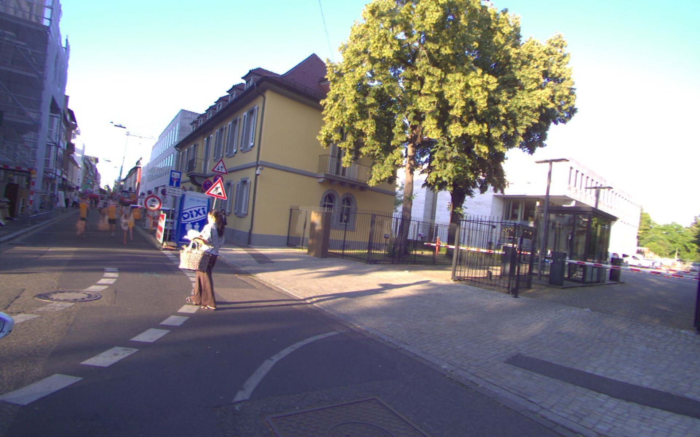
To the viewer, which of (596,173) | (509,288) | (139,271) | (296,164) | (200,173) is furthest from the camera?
(596,173)

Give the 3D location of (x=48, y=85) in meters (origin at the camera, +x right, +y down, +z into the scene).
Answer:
(-14.08, -6.38, 16.72)

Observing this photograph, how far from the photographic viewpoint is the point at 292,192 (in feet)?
63.4

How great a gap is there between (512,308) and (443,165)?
1076cm

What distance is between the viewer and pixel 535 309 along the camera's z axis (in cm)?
855

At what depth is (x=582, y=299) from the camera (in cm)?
1083

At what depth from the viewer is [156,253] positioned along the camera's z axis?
1262 cm

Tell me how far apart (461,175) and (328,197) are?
7744 millimetres

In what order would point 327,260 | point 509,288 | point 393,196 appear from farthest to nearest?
point 393,196
point 327,260
point 509,288

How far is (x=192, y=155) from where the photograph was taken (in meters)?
32.5

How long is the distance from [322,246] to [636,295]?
12259 millimetres

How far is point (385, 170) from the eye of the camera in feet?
56.7

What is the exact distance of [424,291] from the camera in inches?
379

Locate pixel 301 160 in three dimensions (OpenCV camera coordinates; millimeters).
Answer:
(-2743, -3563, 19604)

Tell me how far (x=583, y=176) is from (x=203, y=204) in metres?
53.2

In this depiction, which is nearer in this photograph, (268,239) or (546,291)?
(546,291)

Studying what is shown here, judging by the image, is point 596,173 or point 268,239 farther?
point 596,173

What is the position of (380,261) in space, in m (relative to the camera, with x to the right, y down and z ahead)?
(1.21, 1.33, 15.07)

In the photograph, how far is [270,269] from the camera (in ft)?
37.8

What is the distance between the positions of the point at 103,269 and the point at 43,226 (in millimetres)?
13612

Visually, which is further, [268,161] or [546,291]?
[268,161]

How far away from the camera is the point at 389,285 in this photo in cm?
1027

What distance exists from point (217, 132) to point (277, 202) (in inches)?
405
